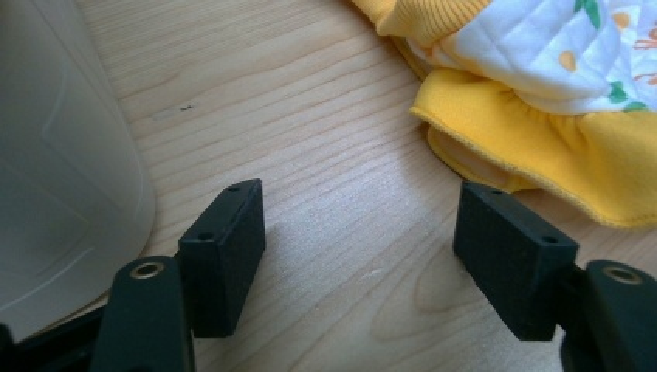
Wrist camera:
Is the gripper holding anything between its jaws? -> No, there is nothing held between the jaws.
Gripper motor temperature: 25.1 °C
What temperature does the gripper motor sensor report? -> The gripper motor sensor reports 25.1 °C.
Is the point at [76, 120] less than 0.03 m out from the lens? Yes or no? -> No.
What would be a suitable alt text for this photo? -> A robot gripper's open black jaws hover over a wood-grain surface, with a pale container and a piece of patterned fabric nearby.
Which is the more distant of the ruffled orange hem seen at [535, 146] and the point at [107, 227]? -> ruffled orange hem seen at [535, 146]
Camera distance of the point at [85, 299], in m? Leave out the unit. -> 0.092
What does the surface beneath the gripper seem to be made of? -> It seems to be made of light wood or a wood-look laminate.
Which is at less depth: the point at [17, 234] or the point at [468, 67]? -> point at [17, 234]
